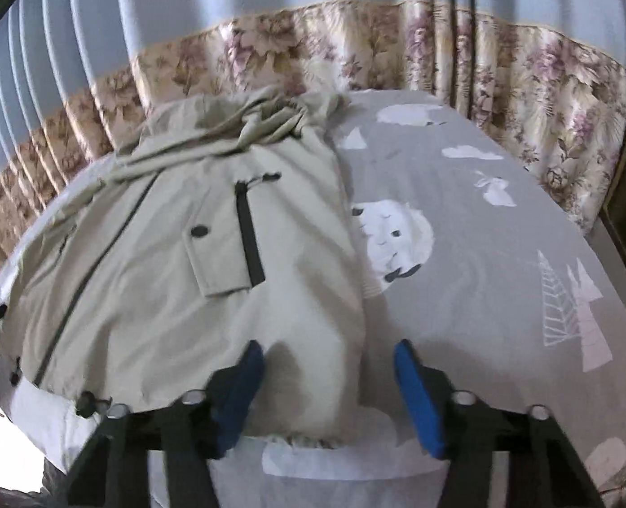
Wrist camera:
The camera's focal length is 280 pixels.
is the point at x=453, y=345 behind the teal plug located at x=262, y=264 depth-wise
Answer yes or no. The camera can't see the teal plug from here.
How distant is the sheet located at x=484, y=269 from the point at x=253, y=462? (in cm) 16.2 cm
Work out how far the point at x=337, y=166 is from the camera's viewpoint. (in cm) 25.1 cm
